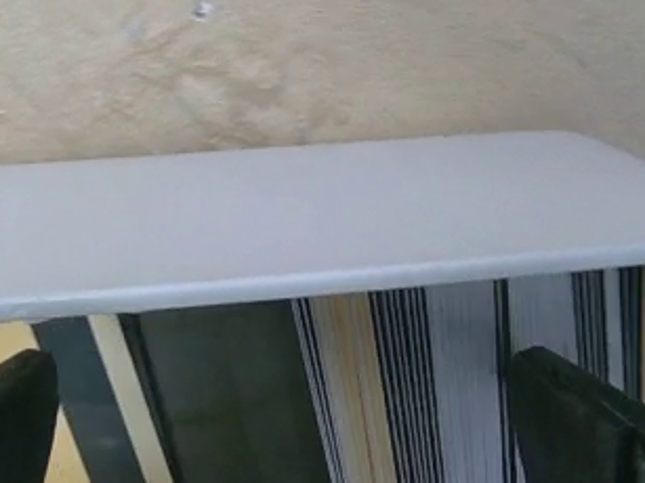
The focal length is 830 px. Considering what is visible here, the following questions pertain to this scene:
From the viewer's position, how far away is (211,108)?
0.560ft

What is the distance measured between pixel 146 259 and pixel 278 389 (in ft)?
0.215

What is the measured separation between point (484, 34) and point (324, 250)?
8.2cm

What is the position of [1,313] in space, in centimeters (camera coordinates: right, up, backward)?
(-3.9, -0.9, -9.9)

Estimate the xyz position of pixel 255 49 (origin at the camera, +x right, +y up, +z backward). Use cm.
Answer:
(-1.4, 3.9, -16.8)

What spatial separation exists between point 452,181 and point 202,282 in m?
0.059

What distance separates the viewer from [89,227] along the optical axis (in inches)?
4.93

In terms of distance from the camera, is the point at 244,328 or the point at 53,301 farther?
the point at 244,328

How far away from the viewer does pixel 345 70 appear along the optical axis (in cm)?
17.2

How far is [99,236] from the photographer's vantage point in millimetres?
122

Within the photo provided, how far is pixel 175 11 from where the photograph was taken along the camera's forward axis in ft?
0.537

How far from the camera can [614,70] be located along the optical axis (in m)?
0.180

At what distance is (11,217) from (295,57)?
0.068 metres

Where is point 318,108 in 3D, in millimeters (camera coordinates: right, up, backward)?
(-1, 28, -174)

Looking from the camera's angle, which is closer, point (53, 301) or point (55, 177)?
point (53, 301)

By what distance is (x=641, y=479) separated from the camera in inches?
3.75

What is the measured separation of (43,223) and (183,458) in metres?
0.072

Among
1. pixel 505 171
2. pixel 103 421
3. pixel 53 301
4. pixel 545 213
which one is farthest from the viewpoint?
pixel 103 421

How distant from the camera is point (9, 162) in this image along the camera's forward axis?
0.168 m

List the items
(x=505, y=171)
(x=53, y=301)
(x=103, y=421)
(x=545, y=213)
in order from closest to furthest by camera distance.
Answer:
(x=53, y=301)
(x=545, y=213)
(x=505, y=171)
(x=103, y=421)

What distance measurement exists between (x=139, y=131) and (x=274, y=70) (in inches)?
1.20

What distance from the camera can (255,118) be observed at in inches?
6.80
